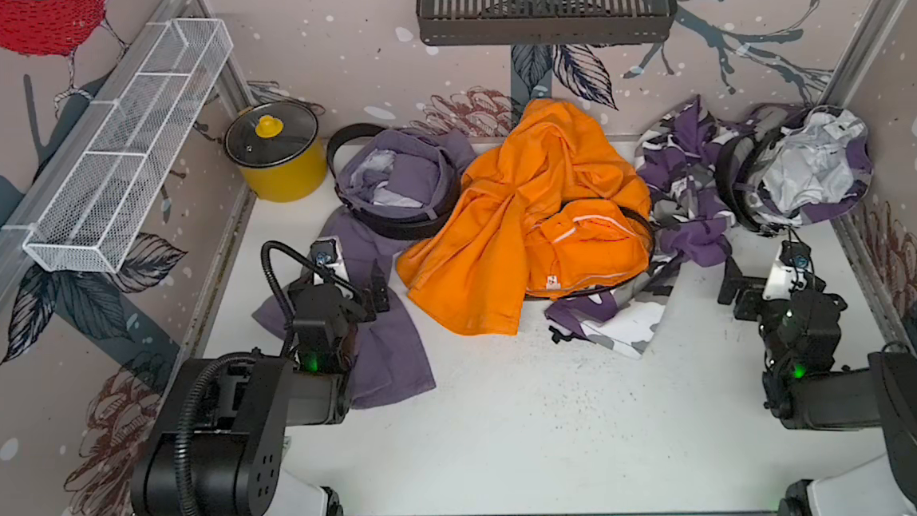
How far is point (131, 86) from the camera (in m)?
0.807
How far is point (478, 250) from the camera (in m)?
1.000
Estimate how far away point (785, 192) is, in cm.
109.4
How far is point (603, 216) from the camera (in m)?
1.042
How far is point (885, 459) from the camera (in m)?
0.503
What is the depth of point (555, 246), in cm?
103.7
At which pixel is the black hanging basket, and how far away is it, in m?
(482, 2), 1.082 m
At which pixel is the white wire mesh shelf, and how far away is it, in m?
(122, 150), 0.791 m
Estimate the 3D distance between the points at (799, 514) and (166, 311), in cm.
96.4
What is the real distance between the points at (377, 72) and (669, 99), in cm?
59.9
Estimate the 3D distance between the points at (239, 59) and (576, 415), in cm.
89.0
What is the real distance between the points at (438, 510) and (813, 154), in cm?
95.2
